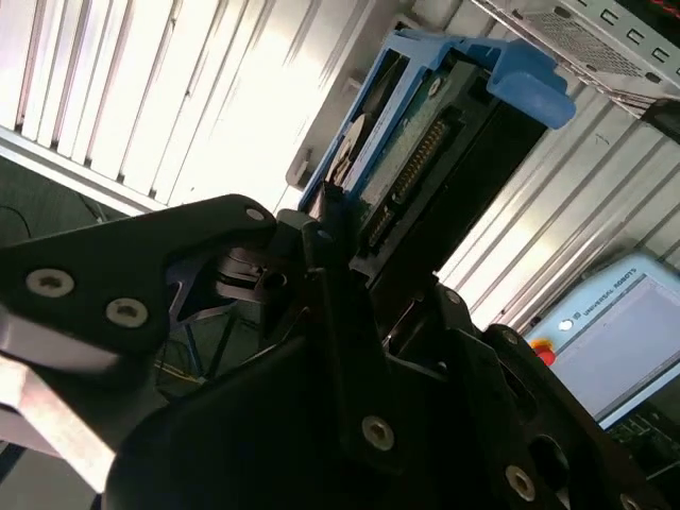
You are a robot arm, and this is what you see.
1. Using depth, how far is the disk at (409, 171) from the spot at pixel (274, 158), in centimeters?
39.6 cm
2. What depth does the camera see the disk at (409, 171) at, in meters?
0.113 m
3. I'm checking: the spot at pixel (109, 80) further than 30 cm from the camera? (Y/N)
Y
